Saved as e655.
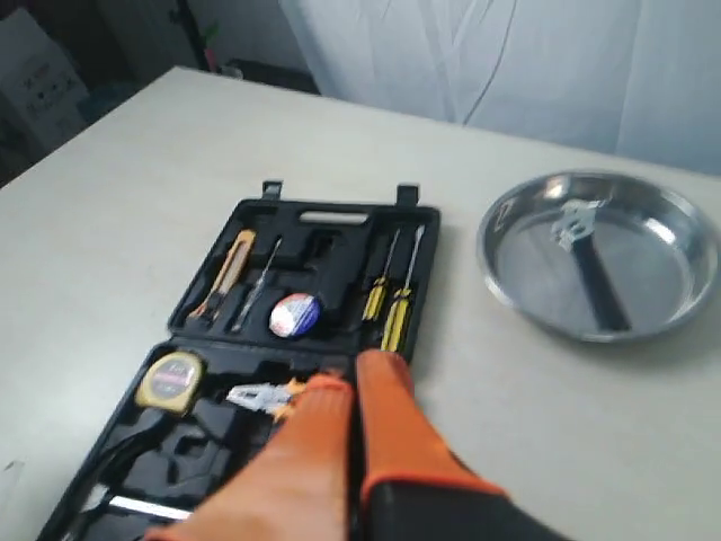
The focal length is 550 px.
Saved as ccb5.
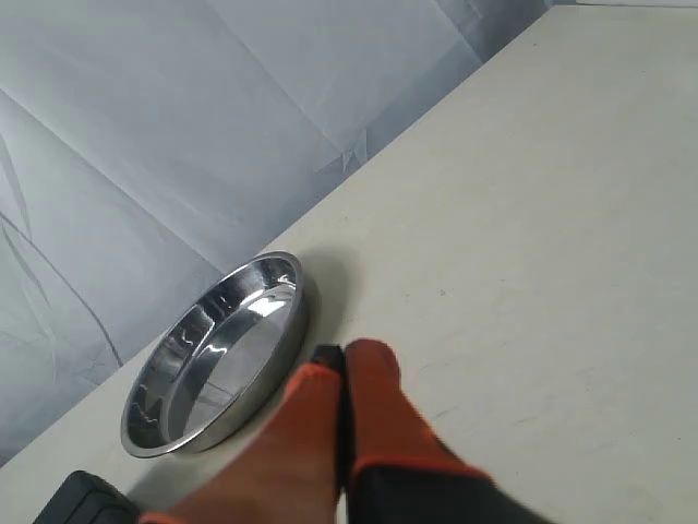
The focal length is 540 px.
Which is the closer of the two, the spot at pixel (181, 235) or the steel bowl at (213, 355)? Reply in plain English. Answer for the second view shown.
Between the spot at pixel (181, 235) and the steel bowl at (213, 355), the one more in the foreground is the steel bowl at (213, 355).
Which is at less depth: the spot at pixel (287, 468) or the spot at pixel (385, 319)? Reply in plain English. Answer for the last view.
Between the spot at pixel (385, 319) and the spot at pixel (287, 468), the nearer to the camera turns out to be the spot at pixel (287, 468).
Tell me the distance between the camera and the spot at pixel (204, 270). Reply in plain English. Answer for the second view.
Relative to the camera, the spot at pixel (204, 270) sits at a depth of 78.7 centimeters.
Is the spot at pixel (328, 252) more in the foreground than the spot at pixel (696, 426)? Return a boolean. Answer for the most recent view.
False
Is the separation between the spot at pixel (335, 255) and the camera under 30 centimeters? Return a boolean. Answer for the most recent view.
False
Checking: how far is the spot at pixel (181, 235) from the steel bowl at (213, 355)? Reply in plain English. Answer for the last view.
The segment joining the spot at pixel (181, 235) and the steel bowl at (213, 355) has a length of 22.5 centimeters.
